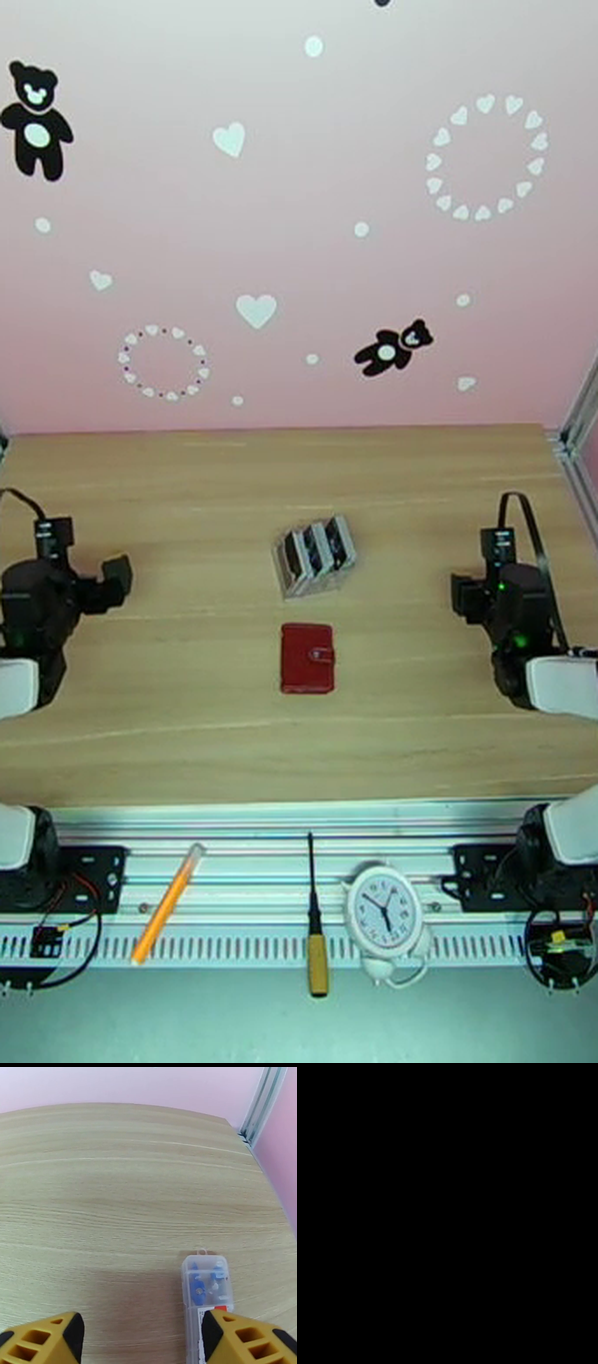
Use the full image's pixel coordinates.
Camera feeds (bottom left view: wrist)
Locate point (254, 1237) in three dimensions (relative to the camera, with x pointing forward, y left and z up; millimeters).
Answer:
(214, -124, -24)

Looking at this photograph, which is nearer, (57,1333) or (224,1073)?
(57,1333)

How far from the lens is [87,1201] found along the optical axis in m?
0.207

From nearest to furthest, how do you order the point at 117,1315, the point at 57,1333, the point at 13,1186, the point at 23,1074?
the point at 57,1333 < the point at 117,1315 < the point at 13,1186 < the point at 23,1074

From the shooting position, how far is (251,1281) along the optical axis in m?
0.179

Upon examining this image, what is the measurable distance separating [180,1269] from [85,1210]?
0.354 ft

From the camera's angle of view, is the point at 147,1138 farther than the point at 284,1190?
No

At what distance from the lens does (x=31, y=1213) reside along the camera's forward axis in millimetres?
187

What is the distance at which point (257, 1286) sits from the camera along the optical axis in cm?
17.6

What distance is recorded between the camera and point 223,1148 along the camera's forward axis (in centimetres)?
31.6

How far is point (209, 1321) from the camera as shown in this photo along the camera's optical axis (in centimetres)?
8.2

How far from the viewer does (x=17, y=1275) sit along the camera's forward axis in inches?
5.79

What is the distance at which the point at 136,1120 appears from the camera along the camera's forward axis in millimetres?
327

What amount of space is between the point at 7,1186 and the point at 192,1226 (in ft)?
0.728

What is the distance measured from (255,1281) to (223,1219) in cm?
8.0

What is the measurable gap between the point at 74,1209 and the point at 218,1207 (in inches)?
6.25

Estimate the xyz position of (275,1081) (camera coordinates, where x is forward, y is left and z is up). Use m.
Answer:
(0.302, -0.285, 0.298)
